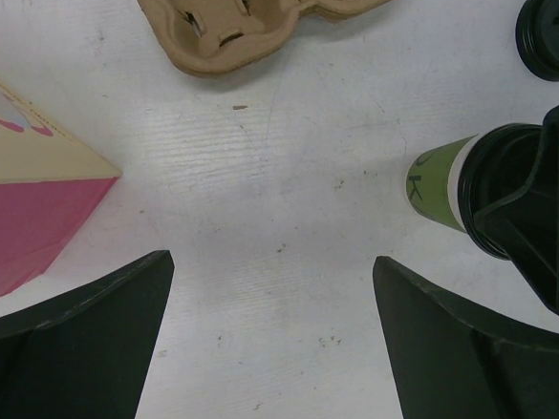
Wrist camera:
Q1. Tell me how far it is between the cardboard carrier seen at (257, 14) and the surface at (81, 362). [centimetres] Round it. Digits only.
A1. 29

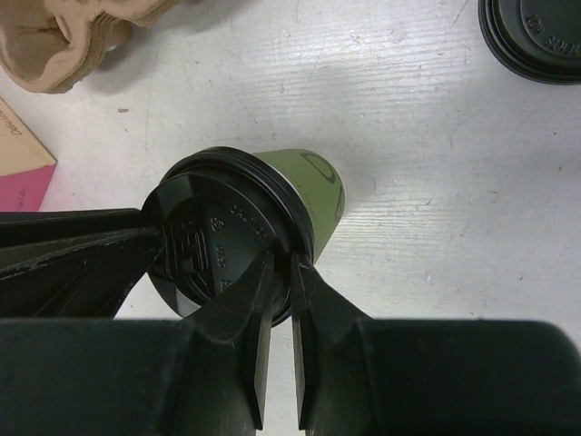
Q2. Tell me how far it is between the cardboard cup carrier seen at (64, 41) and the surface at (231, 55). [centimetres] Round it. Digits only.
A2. 15

